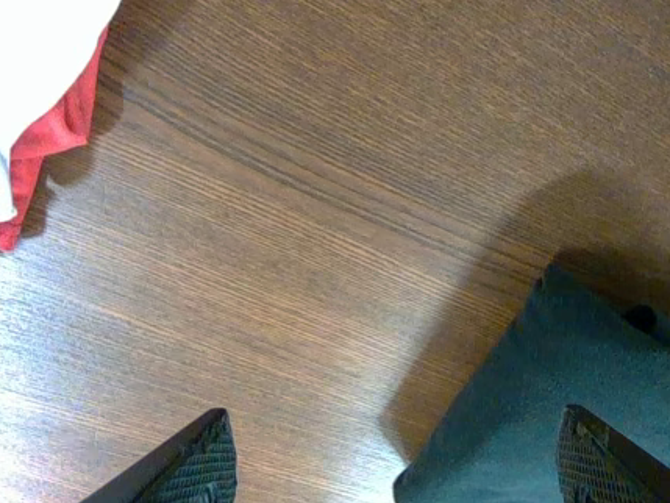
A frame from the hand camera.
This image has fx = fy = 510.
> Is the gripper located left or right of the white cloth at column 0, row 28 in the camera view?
right
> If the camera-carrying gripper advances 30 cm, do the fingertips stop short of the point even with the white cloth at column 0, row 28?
Nope
